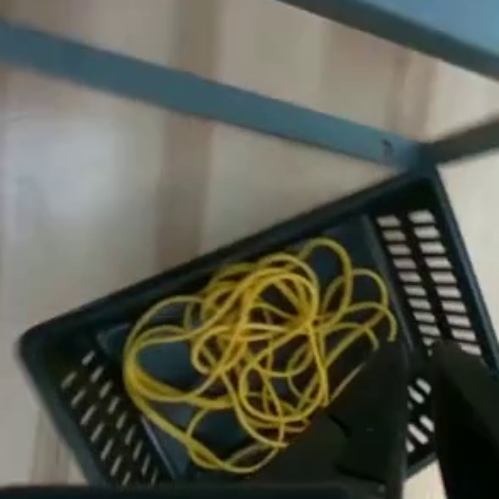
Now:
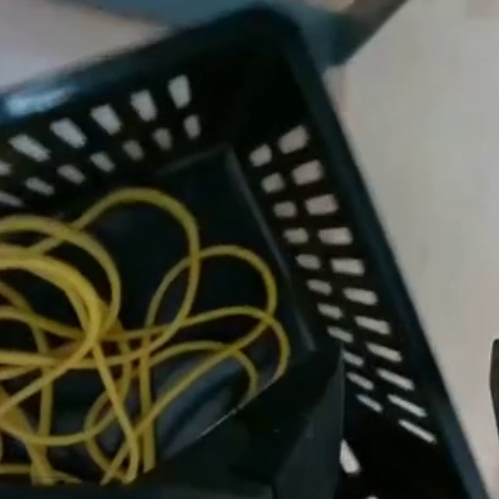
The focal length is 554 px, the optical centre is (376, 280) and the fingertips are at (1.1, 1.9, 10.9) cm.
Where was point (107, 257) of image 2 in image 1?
[313, 274]
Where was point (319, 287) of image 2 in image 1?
[414, 291]
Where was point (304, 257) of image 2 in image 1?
[406, 275]
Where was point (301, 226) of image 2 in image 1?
[410, 257]
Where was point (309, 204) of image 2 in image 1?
[422, 246]
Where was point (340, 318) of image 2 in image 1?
[429, 308]
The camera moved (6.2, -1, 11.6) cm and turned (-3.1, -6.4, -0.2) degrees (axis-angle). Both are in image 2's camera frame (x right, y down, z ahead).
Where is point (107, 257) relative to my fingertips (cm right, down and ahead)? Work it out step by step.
In image 1: (313, 274)
Lens distortion: small
Corrected for the turn = (313, 274) rotated by (3.1, 6.4, 0.2) degrees = (375, 244)
Parallax in x = 375 - 107 = 268 px
Pixels from centre = 375 - 376 = -1 px
Depth = (focal length * move right - pixels from centre * move ahead) / parallax = (554 * 6.2 - (-1) * 11.6) / 268 = (3434.8 - (-11.6)) / 268 = 3446.4 / 268 = 12.9 cm
Right of the camera = (x - centre x) * depth / focal length = (107 - 376) * 12.9 / 554 = -6.3 cm
Down from the camera = (y - centre y) * depth / focal length = (257 - 280) * 12.9 / 554 = -0.5 cm
Offset = (right, down, depth) - fingertips = (-6.3, -0.5, 12.9) - (1.1, 1.9, 10.9) = (-7.4, -2.4, 2.0) cm
Would closing now pinch that exact spot? no
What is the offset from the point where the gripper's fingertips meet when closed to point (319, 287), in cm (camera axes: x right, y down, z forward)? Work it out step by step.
In image 1: (414, 291)
Lens distortion: small
Corrected for the turn = (414, 291) rotated by (3.1, 6.4, 0.2) degrees = (477, 261)
Parallax in x = 477 - 319 = 158 px
Pixels from centre = 477 - 376 = 101 px
Depth = (focal length * move right - pixels from centre * move ahead) / parallax = (554 * 6.2 - 101 * 11.6) / 158 = (3434.8 - 1171.6) / 158 = 2263.2 / 158 = 14.3 cm
Right of the camera = (x - centre x) * depth / focal length = (319 - 376) * 14.3 / 554 = -1.5 cm
Down from the camera = (y - centre y) * depth / focal length = (287 - 280) * 14.3 / 554 = 0.2 cm
Offset = (right, down, depth) - fingertips = (-1.5, 0.2, 14.3) - (1.1, 1.9, 10.9) = (-2.6, -1.7, 3.4) cm
Would closing now pinch that exact spot? no
